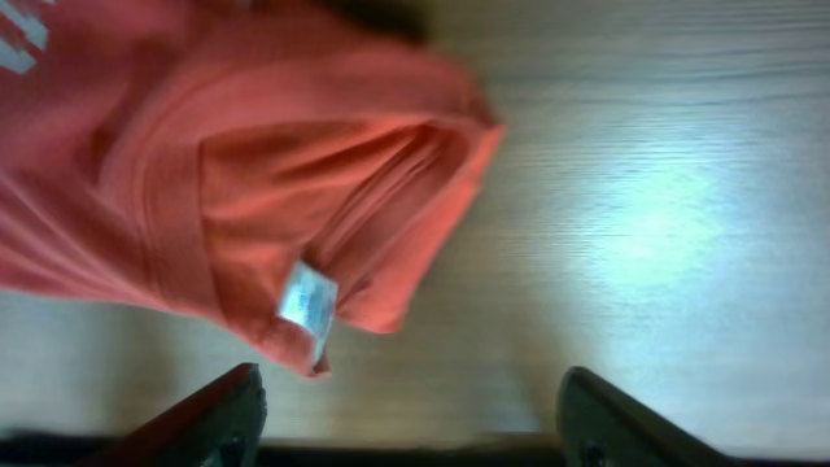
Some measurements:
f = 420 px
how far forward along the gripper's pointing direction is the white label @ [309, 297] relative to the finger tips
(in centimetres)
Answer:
8.6 cm
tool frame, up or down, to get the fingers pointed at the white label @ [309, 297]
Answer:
Down
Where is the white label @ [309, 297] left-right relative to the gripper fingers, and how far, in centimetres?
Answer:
Left by 4.6 cm
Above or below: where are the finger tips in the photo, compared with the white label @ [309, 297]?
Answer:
Below
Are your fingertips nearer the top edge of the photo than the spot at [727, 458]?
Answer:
Yes
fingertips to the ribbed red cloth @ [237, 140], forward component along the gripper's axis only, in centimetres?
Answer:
9.8 cm
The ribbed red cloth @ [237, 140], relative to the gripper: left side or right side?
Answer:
Left
